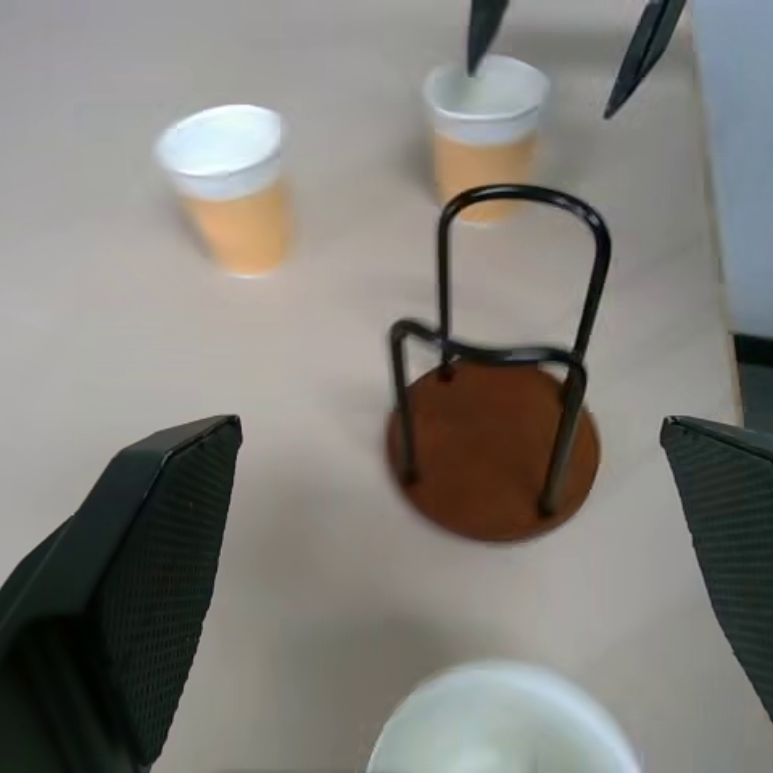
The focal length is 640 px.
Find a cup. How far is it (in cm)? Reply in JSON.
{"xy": [227, 213], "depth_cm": 37.1}
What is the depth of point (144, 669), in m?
0.07
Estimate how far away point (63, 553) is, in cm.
6.3
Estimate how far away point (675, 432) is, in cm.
10.2
